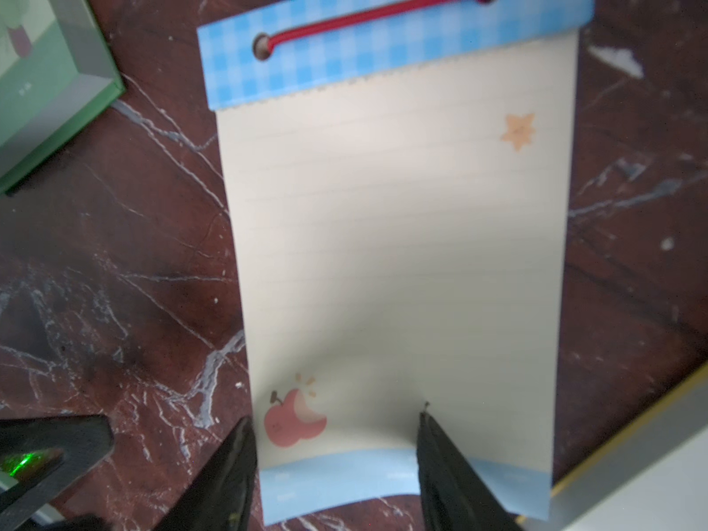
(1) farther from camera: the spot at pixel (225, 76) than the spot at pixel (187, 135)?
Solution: no
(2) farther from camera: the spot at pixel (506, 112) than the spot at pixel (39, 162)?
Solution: no
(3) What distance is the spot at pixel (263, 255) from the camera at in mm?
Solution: I'd estimate 93 mm.
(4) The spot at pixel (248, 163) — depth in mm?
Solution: About 86 mm from the camera.
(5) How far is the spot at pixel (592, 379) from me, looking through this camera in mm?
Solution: Depth: 99 mm.
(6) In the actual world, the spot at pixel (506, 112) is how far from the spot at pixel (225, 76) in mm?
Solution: 73 mm
